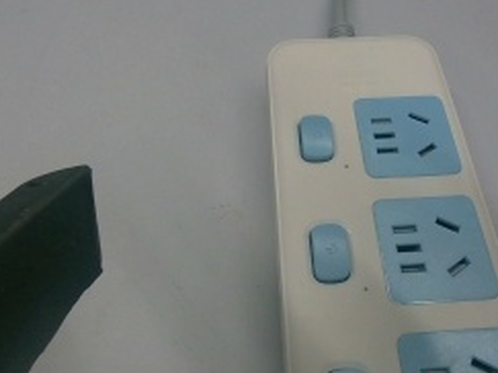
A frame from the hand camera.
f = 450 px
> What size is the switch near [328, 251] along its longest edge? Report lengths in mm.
approx. 18 mm
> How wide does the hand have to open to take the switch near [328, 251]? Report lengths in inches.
approx. 0.4 in
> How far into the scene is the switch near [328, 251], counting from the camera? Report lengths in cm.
approx. 13.8 cm
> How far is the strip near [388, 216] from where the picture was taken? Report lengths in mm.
approx. 144 mm
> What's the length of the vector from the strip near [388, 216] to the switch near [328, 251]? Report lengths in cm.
approx. 2.3 cm
